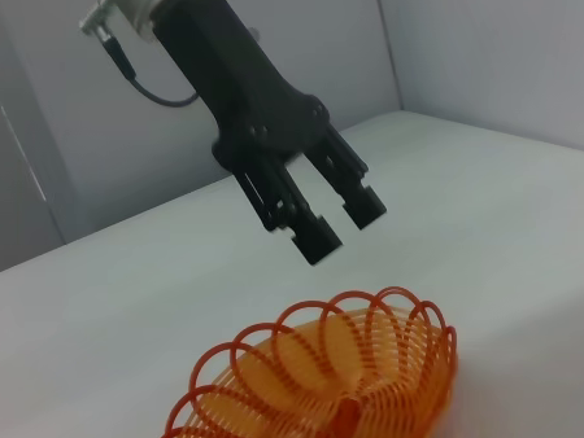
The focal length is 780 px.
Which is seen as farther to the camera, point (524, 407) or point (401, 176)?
point (401, 176)

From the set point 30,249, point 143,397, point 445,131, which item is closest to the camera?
point 143,397

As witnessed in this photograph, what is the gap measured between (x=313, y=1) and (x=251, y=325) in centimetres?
49.7

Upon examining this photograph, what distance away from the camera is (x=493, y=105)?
77.1 cm

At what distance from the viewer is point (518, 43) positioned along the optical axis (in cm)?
69.9

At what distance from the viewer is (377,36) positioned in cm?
93.7

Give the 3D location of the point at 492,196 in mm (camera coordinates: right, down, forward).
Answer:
(160, -18, 629)

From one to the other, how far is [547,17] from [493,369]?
1.145ft

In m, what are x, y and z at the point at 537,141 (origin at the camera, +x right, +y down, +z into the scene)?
(0.220, -0.069, 0.711)

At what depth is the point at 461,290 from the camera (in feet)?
1.67

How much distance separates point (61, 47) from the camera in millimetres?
816

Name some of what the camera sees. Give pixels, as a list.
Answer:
- basket (306, 432)

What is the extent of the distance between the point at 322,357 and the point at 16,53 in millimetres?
538

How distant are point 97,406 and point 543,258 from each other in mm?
304

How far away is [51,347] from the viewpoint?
1.988 ft

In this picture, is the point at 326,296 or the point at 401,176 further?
the point at 401,176

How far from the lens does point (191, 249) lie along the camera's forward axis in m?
0.71

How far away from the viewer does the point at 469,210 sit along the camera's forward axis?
2.027 feet
